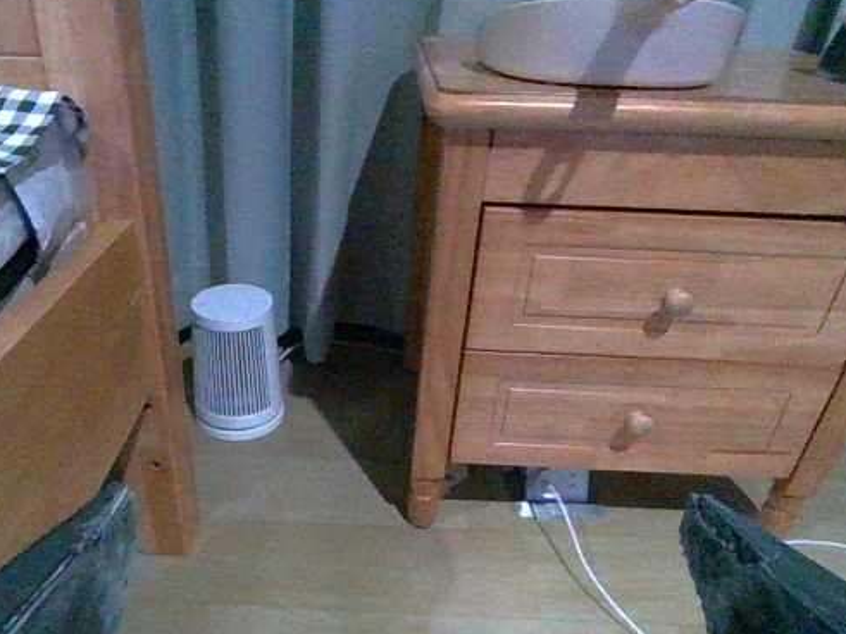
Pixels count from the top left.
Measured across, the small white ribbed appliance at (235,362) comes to 12.4 cm.
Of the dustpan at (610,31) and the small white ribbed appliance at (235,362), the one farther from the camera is the small white ribbed appliance.
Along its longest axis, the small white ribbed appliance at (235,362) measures 22.6 cm.
